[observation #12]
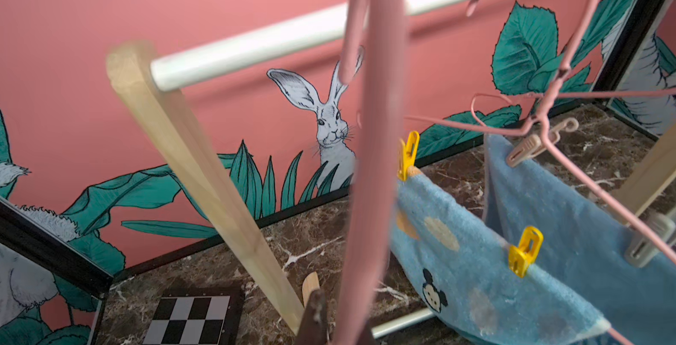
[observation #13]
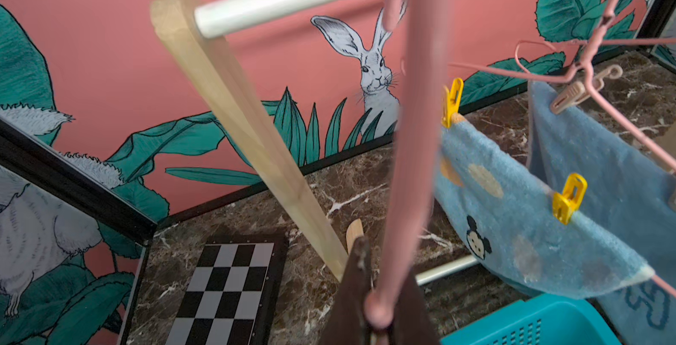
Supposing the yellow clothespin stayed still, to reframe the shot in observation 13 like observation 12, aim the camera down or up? Up
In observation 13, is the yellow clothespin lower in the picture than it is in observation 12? No
